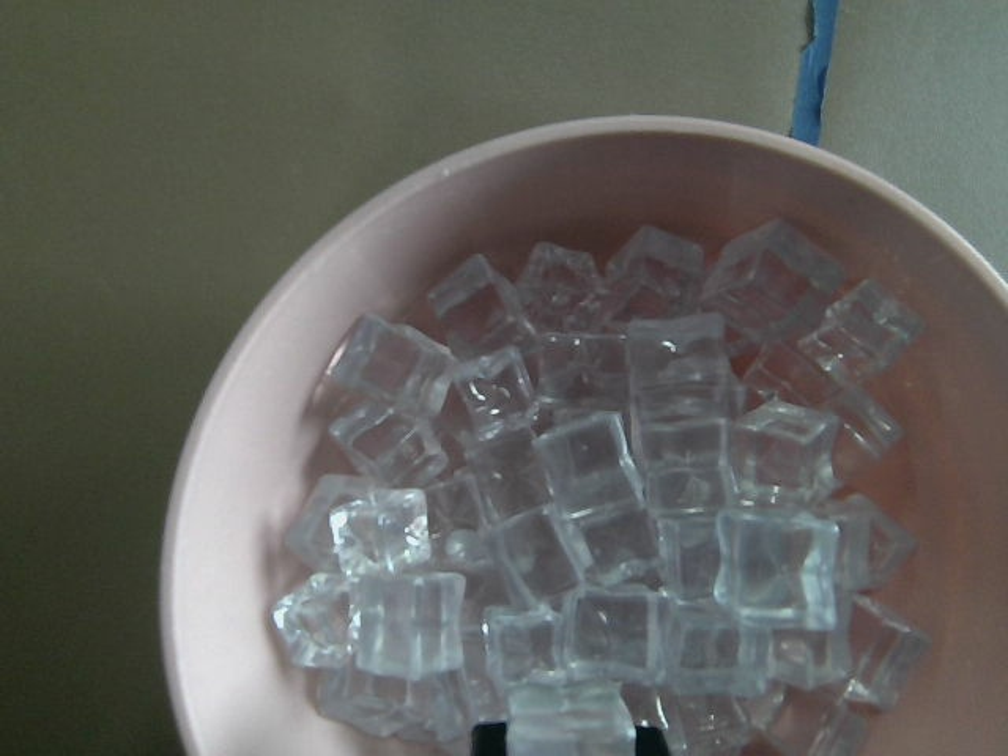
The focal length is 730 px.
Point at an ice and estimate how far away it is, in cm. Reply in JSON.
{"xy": [778, 555], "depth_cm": 17.1}
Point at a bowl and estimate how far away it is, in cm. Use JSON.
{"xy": [575, 185], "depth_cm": 17.0}
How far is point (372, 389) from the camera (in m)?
0.190
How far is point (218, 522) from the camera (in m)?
0.161
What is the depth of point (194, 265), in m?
0.246
